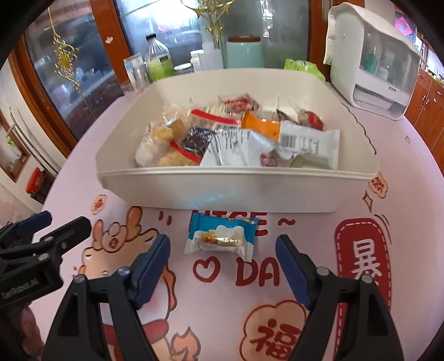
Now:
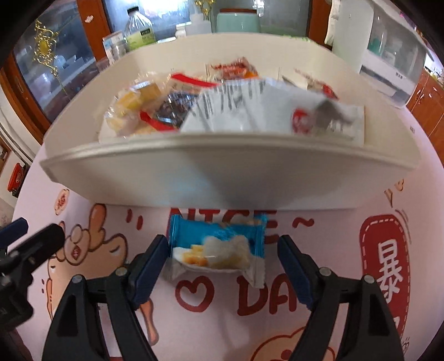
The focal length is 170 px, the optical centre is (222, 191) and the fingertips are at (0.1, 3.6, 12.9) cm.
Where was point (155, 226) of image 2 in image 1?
[180, 222]
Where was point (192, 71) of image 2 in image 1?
[206, 101]
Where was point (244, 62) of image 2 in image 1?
[247, 98]
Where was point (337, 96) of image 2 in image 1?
[322, 121]
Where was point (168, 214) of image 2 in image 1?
[190, 214]
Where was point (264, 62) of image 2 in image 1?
[265, 93]
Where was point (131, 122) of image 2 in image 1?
[163, 148]
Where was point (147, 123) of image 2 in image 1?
[175, 149]
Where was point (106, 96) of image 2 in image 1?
[139, 123]
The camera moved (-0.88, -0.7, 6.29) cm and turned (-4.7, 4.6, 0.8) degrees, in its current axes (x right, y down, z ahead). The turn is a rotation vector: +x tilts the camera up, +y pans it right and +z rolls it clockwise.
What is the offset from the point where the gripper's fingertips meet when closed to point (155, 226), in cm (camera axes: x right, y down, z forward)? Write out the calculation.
Same point in image 1: (180, 222)
Lens distortion: small
Corrected for the turn = (180, 222) rotated by (4.7, -4.6, -0.8) degrees = (166, 209)
Parallax in y = 209 − 226 = -17 px
Pixels from centre = 209 − 191 = 18 px
Depth = (focal length × move down − pixels from centre × move ahead) ÷ parallax = (170 × (-0.7) − 18 × 6.29) ÷ (-17) = (-119 − 113.22) ÷ (-17) = -232.22 ÷ (-17) = 13.7 cm
Right of the camera ≈ -5.8 cm
Down from the camera ≈ 3.0 cm
Offset = (right, down, depth) − fingertips = (-5.8, 3.0, 13.7) − (0.1, 3.6, 12.9) = (-5.9, -0.6, 0.8) cm
Between the fingers? no
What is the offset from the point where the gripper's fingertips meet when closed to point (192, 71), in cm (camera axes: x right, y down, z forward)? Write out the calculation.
Same point in image 1: (206, 101)
Lens distortion: too large to triangulate
Estimated depth ≈ 22.7 cm
Right of the camera ≈ -5.0 cm
Down from the camera ≈ -19.7 cm
Offset = (right, down, depth) − fingertips = (-5.0, -19.7, 22.7) − (0.1, 3.6, 12.9) = (-5.1, -23.3, 9.8) cm
Between the fingers? no
